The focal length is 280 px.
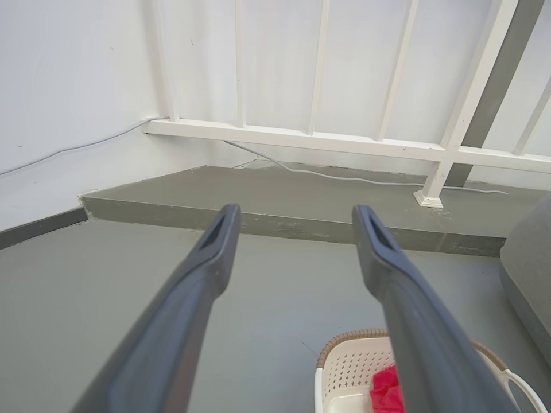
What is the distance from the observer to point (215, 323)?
0.588 metres

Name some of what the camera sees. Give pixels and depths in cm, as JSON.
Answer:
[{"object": "red scrap", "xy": [388, 392], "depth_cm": 43.6}]

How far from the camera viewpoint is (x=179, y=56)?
74.5 centimetres

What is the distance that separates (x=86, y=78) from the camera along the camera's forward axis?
643 mm

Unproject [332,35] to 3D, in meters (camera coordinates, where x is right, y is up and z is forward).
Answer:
(0.175, 0.529, 0.828)

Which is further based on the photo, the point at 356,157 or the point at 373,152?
the point at 356,157

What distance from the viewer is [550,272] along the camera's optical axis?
1.575ft

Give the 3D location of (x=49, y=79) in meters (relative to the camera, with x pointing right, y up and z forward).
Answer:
(-0.501, 0.281, 0.603)

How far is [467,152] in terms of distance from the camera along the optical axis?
2.445 ft

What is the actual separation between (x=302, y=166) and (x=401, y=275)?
98.9 cm

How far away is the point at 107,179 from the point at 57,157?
134 mm

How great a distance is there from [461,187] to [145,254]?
1070 millimetres

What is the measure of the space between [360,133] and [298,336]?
0.736 meters

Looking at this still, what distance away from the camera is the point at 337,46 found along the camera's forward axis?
848 mm

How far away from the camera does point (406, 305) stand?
2.58 inches

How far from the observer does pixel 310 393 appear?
49.0 cm

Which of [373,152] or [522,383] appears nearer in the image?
[522,383]

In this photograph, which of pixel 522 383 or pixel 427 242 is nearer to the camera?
pixel 522 383
